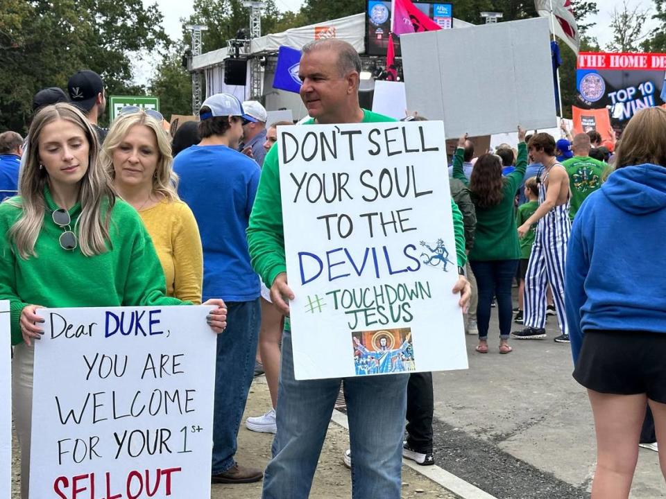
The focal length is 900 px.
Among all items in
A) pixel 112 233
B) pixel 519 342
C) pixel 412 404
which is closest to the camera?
pixel 112 233

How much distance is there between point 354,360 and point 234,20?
55428 millimetres

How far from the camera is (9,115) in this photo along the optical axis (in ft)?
117

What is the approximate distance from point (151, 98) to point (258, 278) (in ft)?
49.5

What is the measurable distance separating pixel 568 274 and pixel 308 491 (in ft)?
4.45

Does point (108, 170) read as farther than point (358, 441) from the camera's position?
Yes

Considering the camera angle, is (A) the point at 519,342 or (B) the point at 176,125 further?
(B) the point at 176,125

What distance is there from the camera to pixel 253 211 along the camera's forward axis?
328 centimetres

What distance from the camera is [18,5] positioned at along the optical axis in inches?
1220

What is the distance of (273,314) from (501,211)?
3.39 metres

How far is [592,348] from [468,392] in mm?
3413

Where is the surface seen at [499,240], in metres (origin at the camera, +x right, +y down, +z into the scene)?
(1.54, -0.08, 8.27)

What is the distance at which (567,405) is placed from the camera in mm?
6355

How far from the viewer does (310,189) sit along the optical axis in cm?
307

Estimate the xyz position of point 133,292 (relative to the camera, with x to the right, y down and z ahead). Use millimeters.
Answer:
(-698, 152, 3146)

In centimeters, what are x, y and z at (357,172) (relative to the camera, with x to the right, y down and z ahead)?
(9, -27, 311)

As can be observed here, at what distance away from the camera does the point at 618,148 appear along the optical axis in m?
3.66

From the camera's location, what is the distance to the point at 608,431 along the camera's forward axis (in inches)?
135

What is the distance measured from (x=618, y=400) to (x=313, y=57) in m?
1.72

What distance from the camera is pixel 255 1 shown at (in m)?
31.5

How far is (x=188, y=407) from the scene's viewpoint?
3100mm

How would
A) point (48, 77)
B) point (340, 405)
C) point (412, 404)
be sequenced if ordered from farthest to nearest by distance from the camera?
point (48, 77) → point (340, 405) → point (412, 404)

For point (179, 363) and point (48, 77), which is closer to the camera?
point (179, 363)
